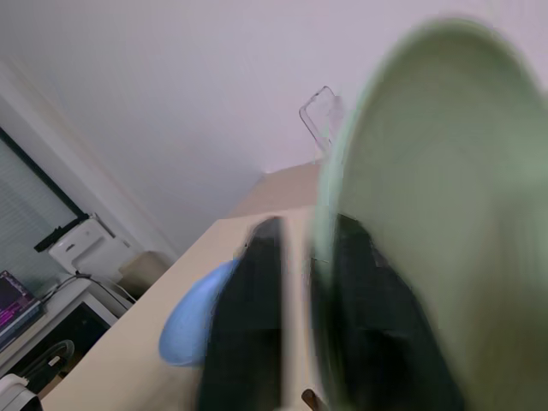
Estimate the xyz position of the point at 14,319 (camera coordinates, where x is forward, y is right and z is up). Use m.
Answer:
(1.162, -0.886, -0.400)

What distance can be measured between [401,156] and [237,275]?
82mm

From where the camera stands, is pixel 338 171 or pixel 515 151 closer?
pixel 338 171

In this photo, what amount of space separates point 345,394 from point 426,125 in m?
0.104

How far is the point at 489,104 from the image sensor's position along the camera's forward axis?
0.152 meters

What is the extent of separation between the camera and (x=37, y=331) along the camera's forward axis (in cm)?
110.5

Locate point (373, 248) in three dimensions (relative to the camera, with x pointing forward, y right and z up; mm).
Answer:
(72, 22, -9)

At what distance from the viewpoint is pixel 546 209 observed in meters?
0.161

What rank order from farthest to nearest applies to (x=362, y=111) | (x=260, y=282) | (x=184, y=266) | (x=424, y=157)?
(x=184, y=266), (x=424, y=157), (x=362, y=111), (x=260, y=282)

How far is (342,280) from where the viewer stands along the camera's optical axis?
67mm

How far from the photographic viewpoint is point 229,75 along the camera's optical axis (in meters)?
0.801

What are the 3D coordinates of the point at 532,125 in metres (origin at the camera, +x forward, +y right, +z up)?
(0.158, 0.124, 0.038)

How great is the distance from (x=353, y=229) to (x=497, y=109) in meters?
0.127

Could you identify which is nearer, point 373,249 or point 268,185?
point 373,249

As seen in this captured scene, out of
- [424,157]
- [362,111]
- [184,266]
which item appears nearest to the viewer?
[362,111]

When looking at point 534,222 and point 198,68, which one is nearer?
point 534,222

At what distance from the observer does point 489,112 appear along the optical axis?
153 millimetres

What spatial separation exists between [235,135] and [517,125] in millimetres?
787

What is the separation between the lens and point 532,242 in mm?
162

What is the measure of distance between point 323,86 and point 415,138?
0.604 m

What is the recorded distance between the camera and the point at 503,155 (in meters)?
0.162

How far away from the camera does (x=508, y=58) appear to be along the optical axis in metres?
0.145

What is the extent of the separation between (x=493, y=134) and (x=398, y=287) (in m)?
0.132
